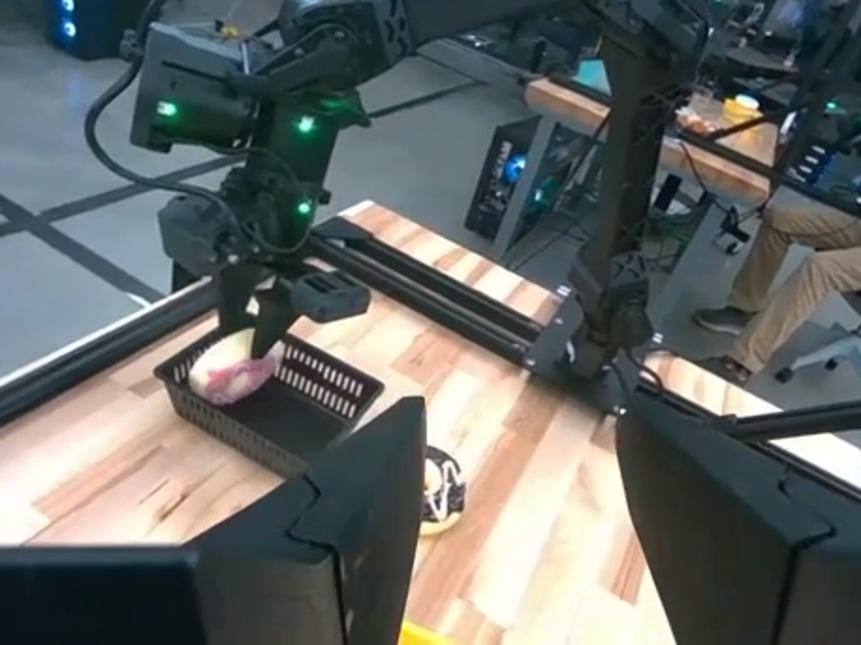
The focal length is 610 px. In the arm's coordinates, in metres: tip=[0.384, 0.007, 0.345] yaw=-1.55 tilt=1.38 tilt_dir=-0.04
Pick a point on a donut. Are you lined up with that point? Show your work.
Donut: at (232, 369)
Where the gripper would land if it went straight down: below the image
Offset right in the image ~ -0.131 m
Offset up in the image ~ 0.312 m
Image right, in the arm's axes = (cos(yaw), sin(yaw)) = (cos(-1.55), sin(-1.55)) = (0.021, -1.000)
Image up, in the arm's axes = (-sin(yaw), cos(yaw)) = (1.000, 0.021)
Move = offset right * image right + offset up * image up = -0.131 * (0.021, -1.000) + 0.312 * (1.000, 0.021) = (0.309, 0.138) m
New position = tip + move = (0.384, 0.007) + (0.309, 0.138) = (0.693, 0.145) m
Length of the move = sqrt(0.309**2 + 0.138**2) = 0.338 m
Lined up (within 0.02 m)? 0.338 >= 0.02, so no
